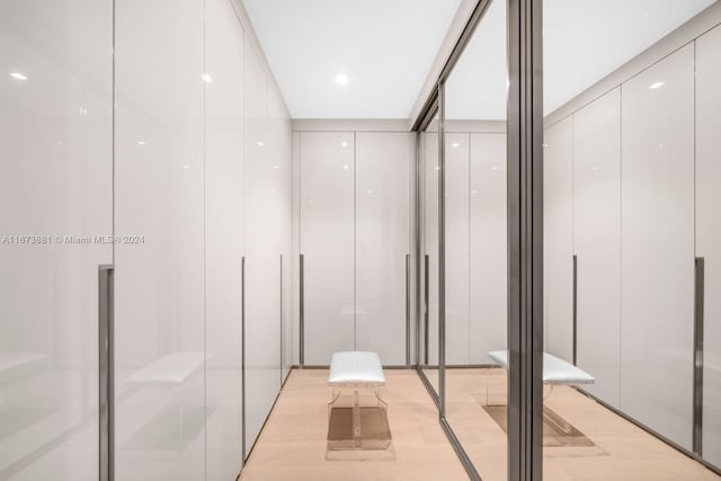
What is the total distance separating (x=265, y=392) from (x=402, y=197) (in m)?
2.33

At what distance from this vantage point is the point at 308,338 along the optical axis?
12.7ft

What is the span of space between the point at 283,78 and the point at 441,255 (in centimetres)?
192

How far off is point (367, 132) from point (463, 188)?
199 cm

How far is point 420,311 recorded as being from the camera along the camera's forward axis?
3.75 meters

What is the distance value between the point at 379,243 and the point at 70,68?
3235mm

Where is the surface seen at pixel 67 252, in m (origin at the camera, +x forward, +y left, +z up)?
(0.77, 0.64, -0.03)

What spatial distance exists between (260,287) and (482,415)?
1.58 metres

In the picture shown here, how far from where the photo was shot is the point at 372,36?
2338 mm

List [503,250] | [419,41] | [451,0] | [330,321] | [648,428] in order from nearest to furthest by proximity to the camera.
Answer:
[648,428] < [503,250] < [451,0] < [419,41] < [330,321]

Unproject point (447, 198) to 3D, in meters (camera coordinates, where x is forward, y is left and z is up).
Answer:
(2.52, -0.62, 0.30)

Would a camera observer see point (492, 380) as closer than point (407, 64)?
Yes

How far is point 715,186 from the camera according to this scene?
0.65 metres

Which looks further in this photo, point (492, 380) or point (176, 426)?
point (492, 380)

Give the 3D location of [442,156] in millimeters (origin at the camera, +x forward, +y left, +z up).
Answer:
(2621, -602, 623)

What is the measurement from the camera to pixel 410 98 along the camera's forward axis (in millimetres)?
3316

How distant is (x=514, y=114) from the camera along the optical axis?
1490 millimetres

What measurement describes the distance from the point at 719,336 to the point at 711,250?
0.15 meters

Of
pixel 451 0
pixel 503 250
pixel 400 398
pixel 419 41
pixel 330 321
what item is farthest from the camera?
pixel 330 321

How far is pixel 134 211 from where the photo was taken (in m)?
1.00

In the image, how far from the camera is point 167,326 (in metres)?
1.18

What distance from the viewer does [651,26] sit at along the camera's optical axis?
0.77 metres

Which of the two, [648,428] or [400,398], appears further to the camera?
[400,398]
